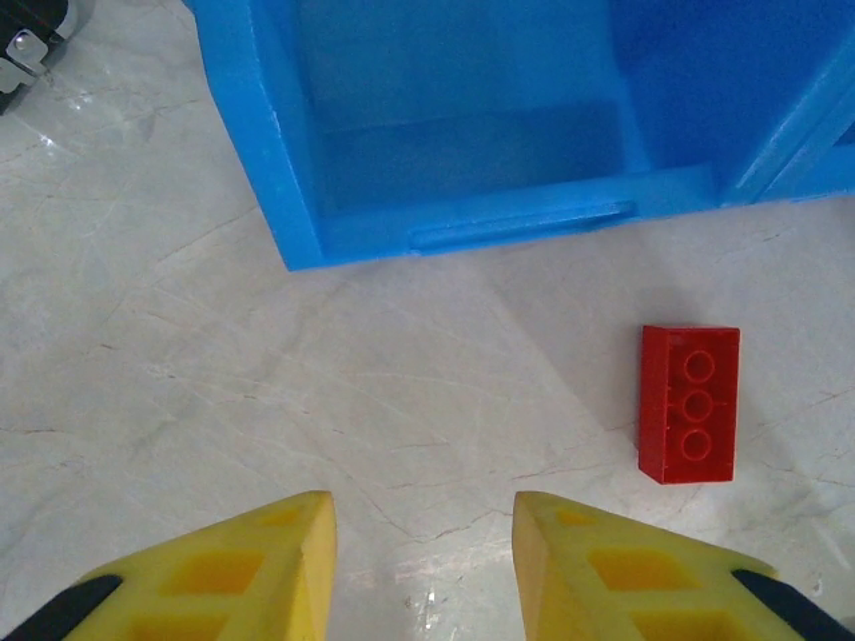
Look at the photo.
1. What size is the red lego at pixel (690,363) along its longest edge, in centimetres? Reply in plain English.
The estimate for the length of the red lego at pixel (690,363) is 6.3 cm.
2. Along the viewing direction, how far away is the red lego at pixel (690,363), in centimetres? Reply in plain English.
From the lens, the red lego at pixel (690,363) is about 21.3 cm away.
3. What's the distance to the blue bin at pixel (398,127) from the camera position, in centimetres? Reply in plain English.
The depth of the blue bin at pixel (398,127) is 21.2 cm.
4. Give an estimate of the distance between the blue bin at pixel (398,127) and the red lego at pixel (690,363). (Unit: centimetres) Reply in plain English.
In the real scene, the blue bin at pixel (398,127) and the red lego at pixel (690,363) are separated by 15.3 cm, point to point.
